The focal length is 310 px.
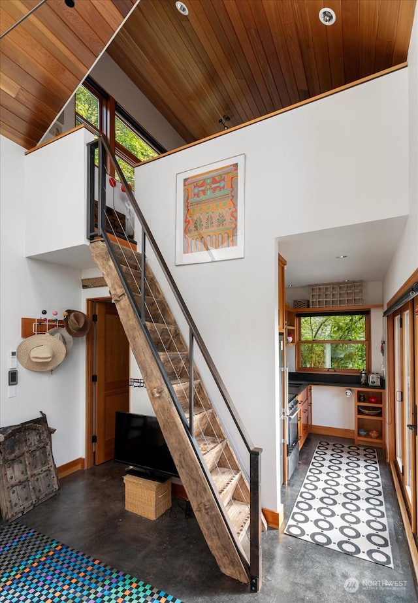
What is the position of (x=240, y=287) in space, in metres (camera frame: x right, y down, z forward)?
(0.29, -0.14, 2.98)

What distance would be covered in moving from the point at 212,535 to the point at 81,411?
8.18 feet

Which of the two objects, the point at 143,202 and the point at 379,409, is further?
the point at 379,409

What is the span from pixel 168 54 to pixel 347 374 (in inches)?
209

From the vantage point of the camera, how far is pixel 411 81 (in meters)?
2.19

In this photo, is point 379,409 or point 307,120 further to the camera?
point 379,409

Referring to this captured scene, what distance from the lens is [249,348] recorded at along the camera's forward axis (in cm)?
290

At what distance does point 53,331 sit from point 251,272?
2.36 metres

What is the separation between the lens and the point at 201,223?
3225 mm

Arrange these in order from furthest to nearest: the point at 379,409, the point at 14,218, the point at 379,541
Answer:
the point at 379,409, the point at 14,218, the point at 379,541

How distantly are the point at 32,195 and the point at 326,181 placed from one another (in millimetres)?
2958

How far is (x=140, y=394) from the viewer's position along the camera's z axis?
11.4 feet

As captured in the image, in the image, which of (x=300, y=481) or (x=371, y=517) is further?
(x=300, y=481)

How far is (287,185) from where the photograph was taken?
2.79 metres

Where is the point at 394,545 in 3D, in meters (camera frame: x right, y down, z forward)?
(1.46, 1.91, 2.47)

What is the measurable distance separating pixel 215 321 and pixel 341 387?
9.67 feet

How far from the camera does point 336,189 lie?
2572 mm

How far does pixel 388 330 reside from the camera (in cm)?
408

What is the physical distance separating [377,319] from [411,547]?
341 centimetres

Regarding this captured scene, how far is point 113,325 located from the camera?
4352mm

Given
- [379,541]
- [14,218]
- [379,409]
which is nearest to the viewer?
[379,541]

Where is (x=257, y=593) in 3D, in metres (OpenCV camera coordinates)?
(0.31, 1.88, 2.03)

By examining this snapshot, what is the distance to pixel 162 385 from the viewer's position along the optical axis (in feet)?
7.52
